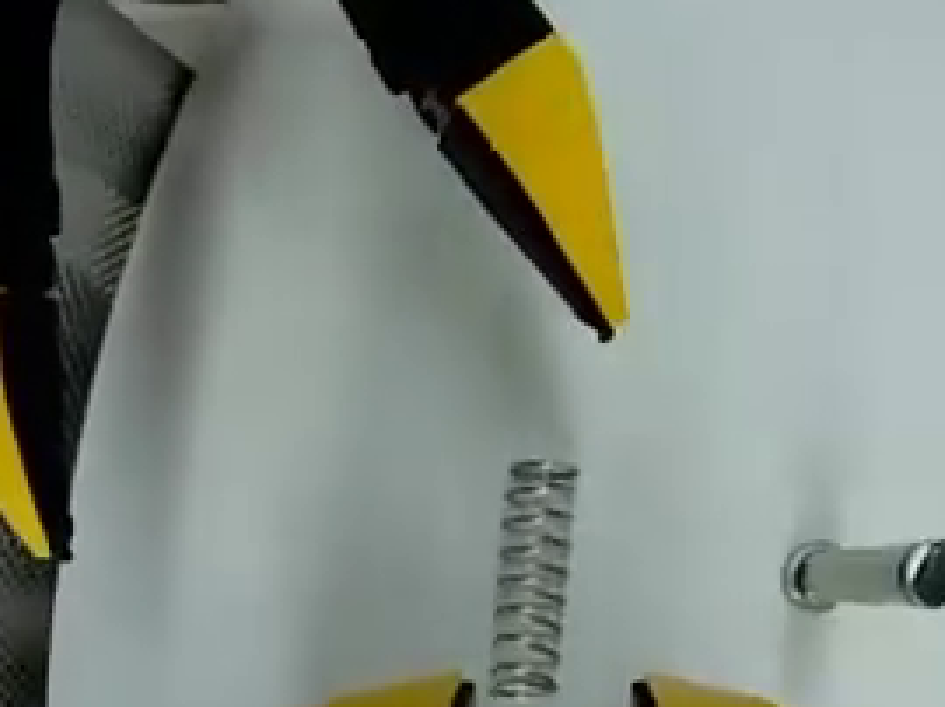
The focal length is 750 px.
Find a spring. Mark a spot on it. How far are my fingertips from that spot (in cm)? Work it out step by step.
Where the fingertips would meet: pixel (548, 704), depth ≈ 12.5 cm
Spring: pixel (533, 565), depth ≈ 16.2 cm
Ahead = object depth - fingertip depth = 16.2 - 12.5 = 3.7 cm
Right of the fingertips ≈ -0.2 cm
Down from the fingertips ≈ -1.7 cm
Straight-line distance = √(ahead² + right² + down²) = √(3.7² + (-0.2)² + (-1.7)²) = 4.1 cm
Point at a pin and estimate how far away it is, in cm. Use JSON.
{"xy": [880, 572], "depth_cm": 11.6}
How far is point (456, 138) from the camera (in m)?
0.116
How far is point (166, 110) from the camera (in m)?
0.205
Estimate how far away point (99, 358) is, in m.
0.190
